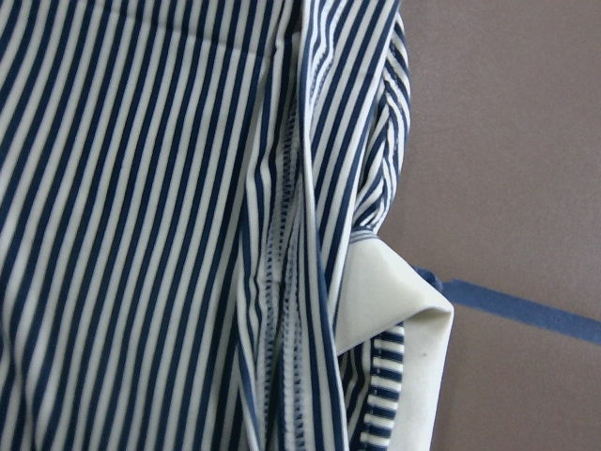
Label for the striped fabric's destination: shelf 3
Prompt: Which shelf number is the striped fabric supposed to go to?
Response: It is supposed to go to shelf 3.

Prompt: If I'm looking through this camera, how far away is the surface at x=166, y=201? In mm, please. No need to be exact.
Response: 161

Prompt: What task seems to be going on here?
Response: Handling or folding a garment

Prompt: Tell me the distance from the viewpoint to the surface at x=126, y=80. In mm, please. No need to be exact.
Response: 164

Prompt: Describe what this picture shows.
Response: A navy and white striped piece of fabric with a cream section lies bunched up on a brownish surface that has a strip of blue tape on it.

Prompt: Please tell me the depth of the cream collar located at x=394, y=301 as seen from the camera. In mm, please. No need to be exact.
Response: 157

